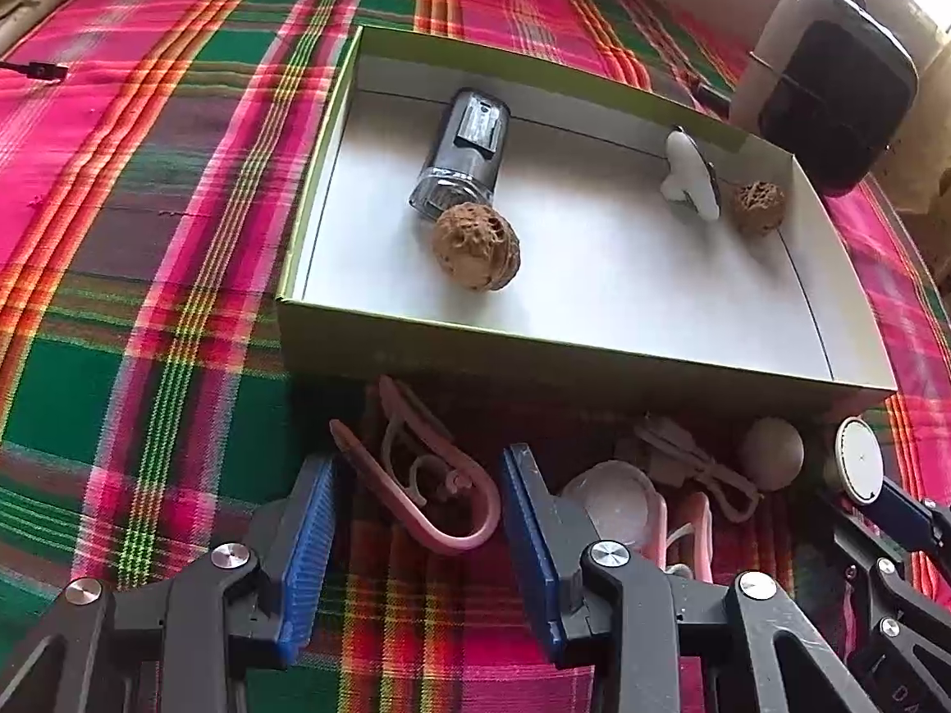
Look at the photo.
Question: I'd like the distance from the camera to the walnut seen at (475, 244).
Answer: Its depth is about 14.6 centimetres.

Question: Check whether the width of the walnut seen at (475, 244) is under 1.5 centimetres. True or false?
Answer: False

